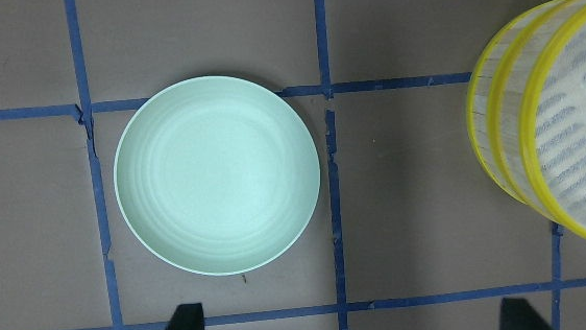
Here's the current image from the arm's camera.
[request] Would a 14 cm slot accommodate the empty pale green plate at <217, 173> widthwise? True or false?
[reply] false
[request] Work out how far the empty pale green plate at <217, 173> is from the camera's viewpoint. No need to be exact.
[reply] The depth is 19 in.
